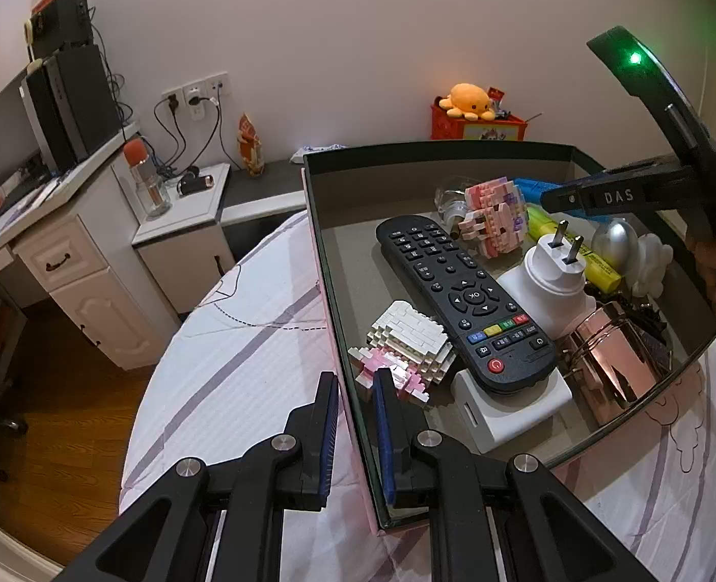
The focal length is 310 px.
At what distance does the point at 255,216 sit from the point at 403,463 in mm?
878

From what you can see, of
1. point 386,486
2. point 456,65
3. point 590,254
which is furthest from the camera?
point 456,65

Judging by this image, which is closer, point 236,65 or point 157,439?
point 157,439

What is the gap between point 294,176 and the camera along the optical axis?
3.233ft

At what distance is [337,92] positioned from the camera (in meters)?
0.961

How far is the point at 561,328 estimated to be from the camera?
0.139m

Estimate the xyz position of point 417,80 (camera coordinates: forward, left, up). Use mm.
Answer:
(979, -228, 793)

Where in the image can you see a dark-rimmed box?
(360, 403)

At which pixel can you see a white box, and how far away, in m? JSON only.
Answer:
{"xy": [513, 414], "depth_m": 0.116}

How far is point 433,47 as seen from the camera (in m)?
0.882

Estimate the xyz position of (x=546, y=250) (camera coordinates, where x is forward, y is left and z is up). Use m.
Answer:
(0.139, -0.096, 0.021)

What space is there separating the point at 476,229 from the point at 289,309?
131mm

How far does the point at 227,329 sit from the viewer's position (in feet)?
0.607

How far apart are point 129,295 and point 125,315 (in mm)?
92

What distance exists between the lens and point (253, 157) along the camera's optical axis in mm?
965

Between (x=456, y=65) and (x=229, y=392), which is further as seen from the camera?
(x=456, y=65)

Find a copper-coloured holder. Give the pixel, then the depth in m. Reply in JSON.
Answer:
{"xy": [615, 363], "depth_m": 0.112}

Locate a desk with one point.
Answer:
(55, 230)

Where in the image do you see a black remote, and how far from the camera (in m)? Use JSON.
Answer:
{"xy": [462, 296], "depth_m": 0.153}

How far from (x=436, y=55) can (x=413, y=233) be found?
1128mm

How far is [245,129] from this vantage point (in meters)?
0.891

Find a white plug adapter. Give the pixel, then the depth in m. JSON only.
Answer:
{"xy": [554, 281], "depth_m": 0.136}

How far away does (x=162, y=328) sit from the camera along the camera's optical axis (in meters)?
0.890
